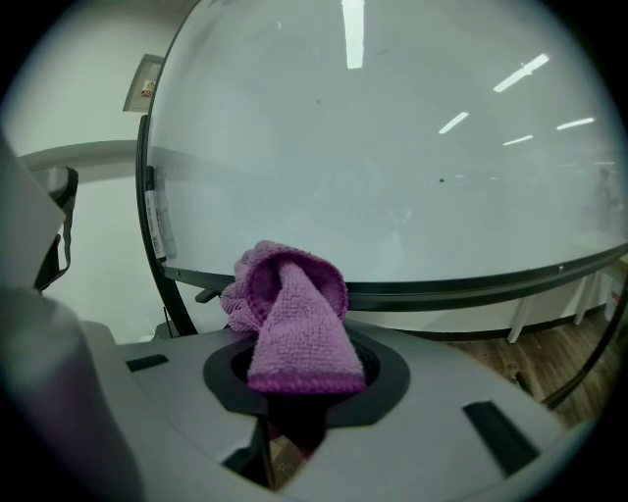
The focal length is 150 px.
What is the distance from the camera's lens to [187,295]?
29.06 inches

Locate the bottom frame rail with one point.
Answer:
(461, 286)

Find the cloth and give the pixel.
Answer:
(290, 318)
